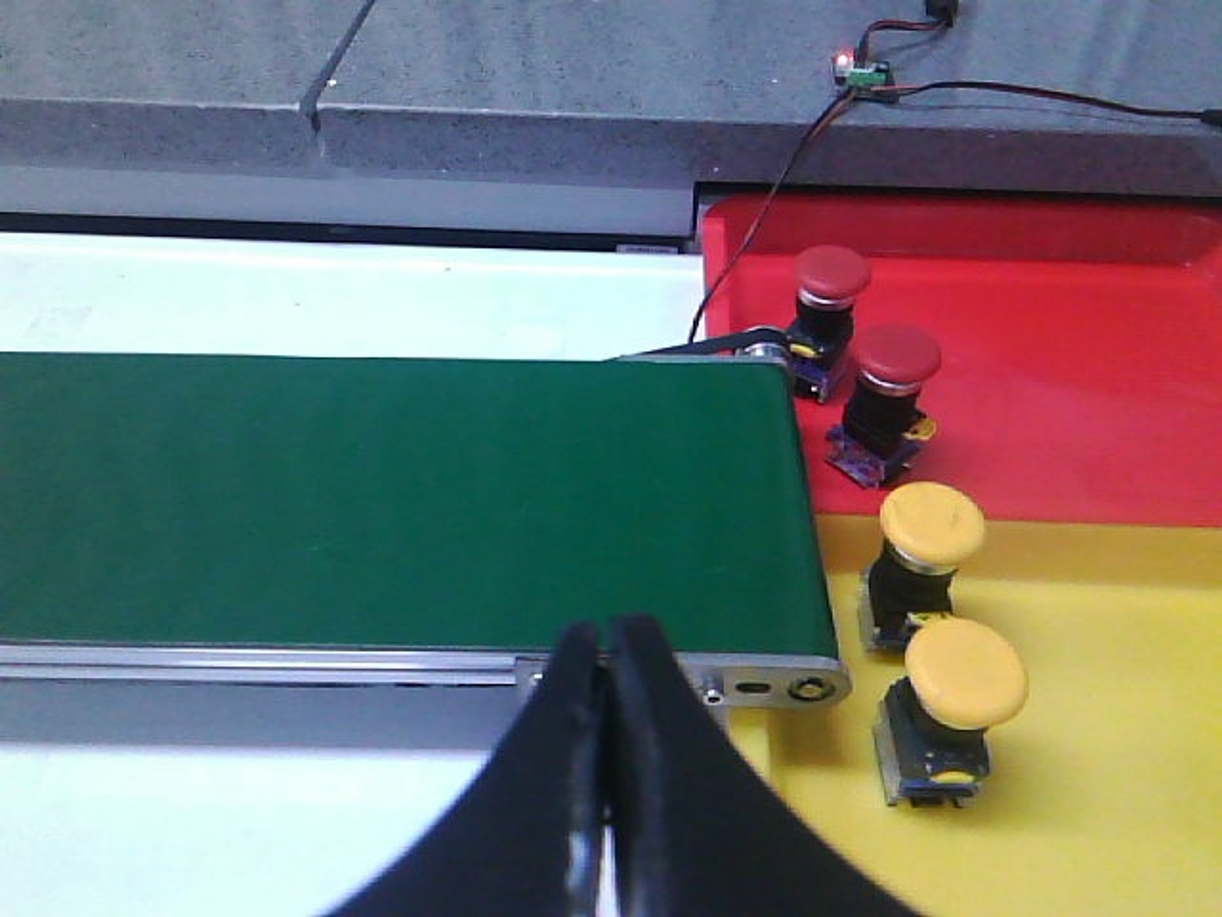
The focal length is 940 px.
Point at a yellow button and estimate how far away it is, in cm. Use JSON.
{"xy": [965, 669], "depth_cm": 30.4}
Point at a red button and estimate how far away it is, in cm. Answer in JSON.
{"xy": [833, 272], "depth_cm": 45.6}
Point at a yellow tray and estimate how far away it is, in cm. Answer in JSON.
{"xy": [1096, 812], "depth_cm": 34.8}
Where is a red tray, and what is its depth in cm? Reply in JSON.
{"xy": [1072, 314], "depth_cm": 55.1}
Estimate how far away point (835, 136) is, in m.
0.528
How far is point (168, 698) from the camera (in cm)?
38.4
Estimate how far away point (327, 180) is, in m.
0.579
